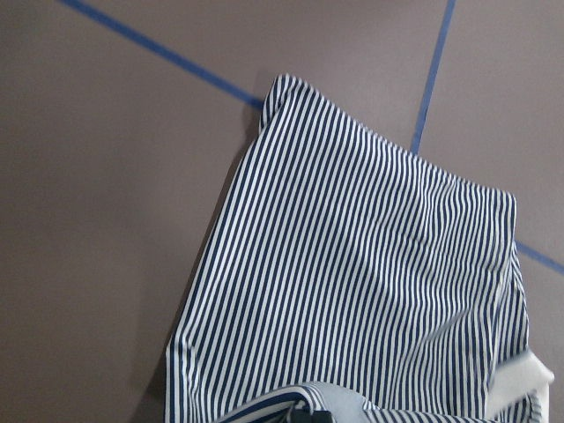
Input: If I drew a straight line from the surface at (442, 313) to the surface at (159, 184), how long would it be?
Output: Approx. 11 inches
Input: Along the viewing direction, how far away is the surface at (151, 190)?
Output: Approx. 13 inches
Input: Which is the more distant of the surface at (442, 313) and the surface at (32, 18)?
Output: The surface at (442, 313)
